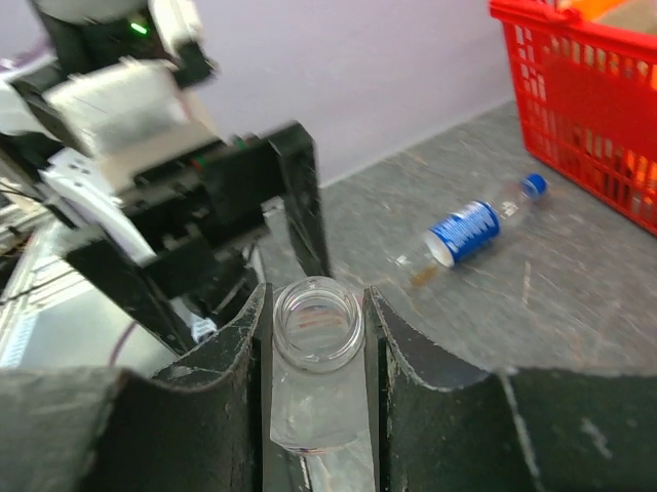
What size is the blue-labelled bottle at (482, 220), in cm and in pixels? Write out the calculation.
Physical size ≈ 22.1 cm
Edge pixels: (403, 270), (546, 182)
Apparent size = √((546 - 403)² + (270 - 182)²) = 168 px
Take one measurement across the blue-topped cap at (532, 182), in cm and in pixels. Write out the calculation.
Physical size ≈ 3.2 cm
Edge pixels: (526, 176), (543, 194)
Apparent size = √((543 - 526)² + (194 - 176)²) = 25 px
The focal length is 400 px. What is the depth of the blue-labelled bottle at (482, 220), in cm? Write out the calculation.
Depth = focal length · physical size / apparent size = 400 · 22.1 / 168 = 52.6 cm
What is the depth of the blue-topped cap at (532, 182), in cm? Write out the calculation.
Depth = focal length · physical size / apparent size = 400 · 3.2 / 25 = 51.2 cm
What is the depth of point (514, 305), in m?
0.463
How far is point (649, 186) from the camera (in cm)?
42.1
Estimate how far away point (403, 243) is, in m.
0.590
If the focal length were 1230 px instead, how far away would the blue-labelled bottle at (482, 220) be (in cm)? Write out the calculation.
Depth = focal length · physical size / apparent size = 1230 · 22.1 / 168 = 161.8 cm
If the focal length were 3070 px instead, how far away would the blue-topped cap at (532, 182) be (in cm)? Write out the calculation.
Depth = focal length · physical size / apparent size = 3070 · 3.2 / 25 = 393.0 cm
